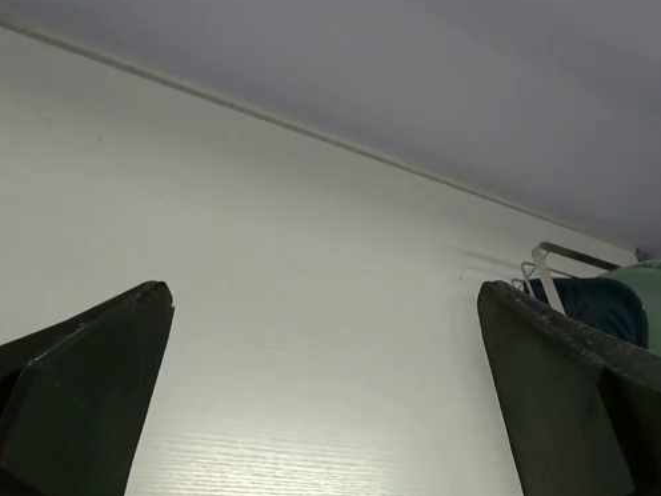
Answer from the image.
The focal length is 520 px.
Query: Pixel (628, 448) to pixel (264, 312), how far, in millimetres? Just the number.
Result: 446
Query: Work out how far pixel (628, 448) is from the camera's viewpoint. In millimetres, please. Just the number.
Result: 74
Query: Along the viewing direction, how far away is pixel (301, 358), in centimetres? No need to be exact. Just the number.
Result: 49
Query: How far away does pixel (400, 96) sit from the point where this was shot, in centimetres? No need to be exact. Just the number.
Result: 75
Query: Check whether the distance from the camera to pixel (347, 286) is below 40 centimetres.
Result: nope
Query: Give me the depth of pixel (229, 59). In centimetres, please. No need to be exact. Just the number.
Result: 70
